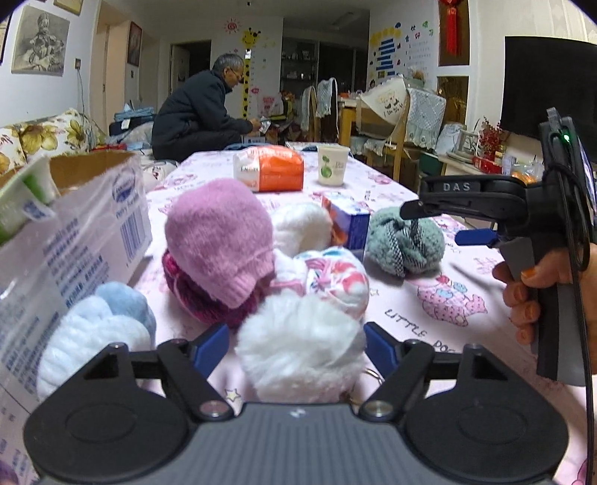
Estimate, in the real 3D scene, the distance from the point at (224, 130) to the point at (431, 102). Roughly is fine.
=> 1.4 m
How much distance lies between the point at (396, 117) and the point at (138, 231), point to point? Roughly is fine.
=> 1.9 m
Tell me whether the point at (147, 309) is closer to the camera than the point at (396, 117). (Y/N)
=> Y
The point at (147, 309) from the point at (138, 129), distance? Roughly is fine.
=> 1.8 m
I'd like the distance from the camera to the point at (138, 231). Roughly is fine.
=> 0.2 m
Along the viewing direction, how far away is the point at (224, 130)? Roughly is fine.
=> 1.3 m
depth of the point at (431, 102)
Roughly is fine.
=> 1.5 m
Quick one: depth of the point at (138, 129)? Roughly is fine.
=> 1.4 m
